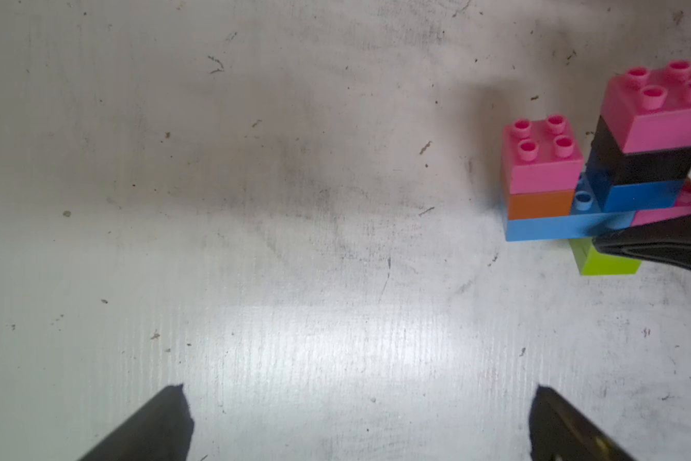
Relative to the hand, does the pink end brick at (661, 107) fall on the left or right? right
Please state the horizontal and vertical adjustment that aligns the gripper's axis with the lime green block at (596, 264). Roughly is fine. 156 mm right, then 44 mm down
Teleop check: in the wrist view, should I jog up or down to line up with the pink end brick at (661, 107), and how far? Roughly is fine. 55 mm up
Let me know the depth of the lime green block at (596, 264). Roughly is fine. 226 mm
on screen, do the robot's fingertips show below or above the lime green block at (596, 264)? below
